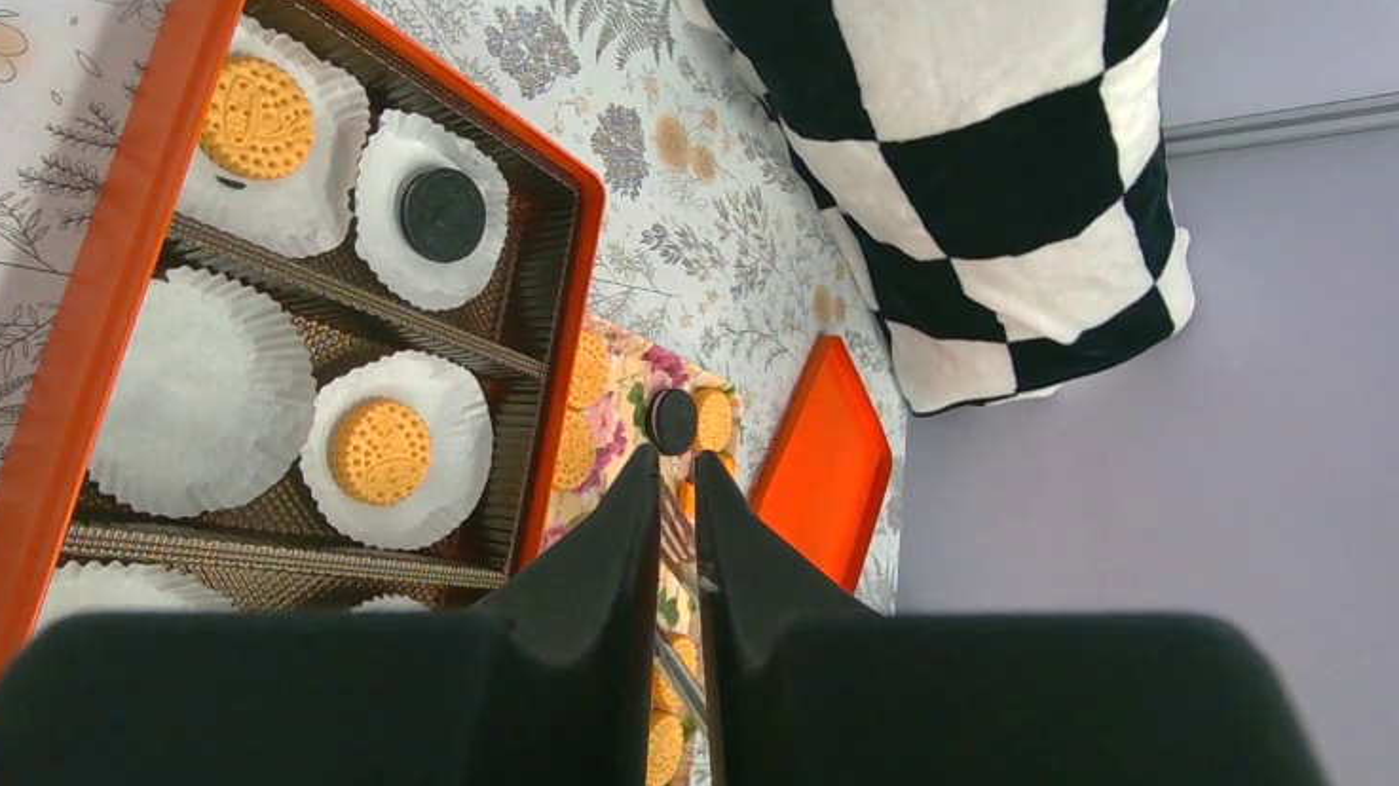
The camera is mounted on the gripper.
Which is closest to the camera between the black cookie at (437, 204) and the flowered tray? The black cookie
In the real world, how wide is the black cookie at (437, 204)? 43 mm
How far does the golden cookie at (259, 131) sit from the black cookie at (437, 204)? 90 mm
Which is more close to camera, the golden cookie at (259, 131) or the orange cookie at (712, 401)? The golden cookie
